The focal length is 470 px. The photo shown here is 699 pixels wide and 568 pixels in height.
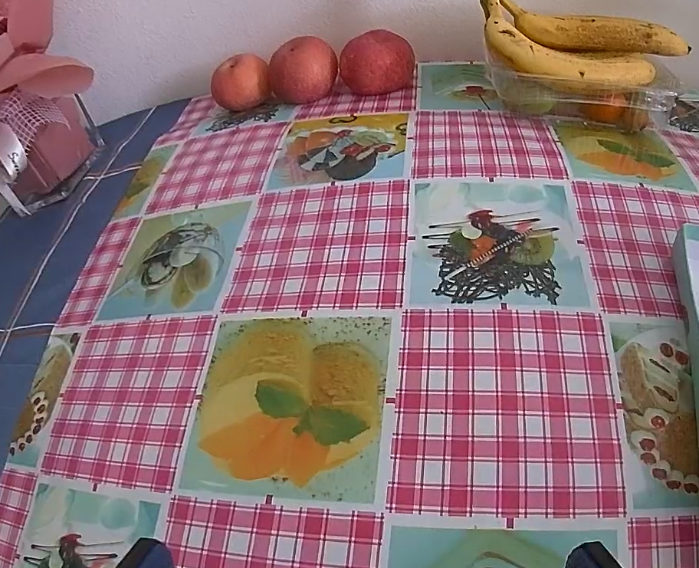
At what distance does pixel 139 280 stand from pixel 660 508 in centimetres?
39.7

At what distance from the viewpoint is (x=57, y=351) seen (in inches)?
13.24

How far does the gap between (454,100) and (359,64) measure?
10.4 centimetres

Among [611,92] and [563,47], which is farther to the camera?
[563,47]

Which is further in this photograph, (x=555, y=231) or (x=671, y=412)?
(x=555, y=231)

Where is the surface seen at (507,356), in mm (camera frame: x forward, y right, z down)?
(255, 90, 39)

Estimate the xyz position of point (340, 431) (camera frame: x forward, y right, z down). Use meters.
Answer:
(0.244, -0.005, 0.079)

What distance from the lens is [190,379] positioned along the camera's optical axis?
0.287 meters

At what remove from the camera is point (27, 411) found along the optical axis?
303 mm

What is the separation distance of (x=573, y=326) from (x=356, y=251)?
155mm

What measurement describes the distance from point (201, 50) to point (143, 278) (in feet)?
1.212

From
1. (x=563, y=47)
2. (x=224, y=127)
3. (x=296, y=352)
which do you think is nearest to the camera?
(x=296, y=352)

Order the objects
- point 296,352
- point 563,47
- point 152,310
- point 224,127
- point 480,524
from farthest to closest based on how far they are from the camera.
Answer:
point 224,127
point 563,47
point 152,310
point 296,352
point 480,524

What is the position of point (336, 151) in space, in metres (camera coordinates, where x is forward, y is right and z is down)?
(0.413, -0.012, -0.120)

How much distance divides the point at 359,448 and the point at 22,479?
0.832ft

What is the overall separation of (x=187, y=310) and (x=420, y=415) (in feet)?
0.609

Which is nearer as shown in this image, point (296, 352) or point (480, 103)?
point (296, 352)

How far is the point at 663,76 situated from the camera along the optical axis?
362mm

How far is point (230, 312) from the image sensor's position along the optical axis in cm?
31.6

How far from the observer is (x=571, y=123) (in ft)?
1.320

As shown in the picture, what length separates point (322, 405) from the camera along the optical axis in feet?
0.843

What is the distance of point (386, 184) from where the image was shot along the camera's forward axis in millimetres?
370

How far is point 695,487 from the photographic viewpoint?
0.598 feet
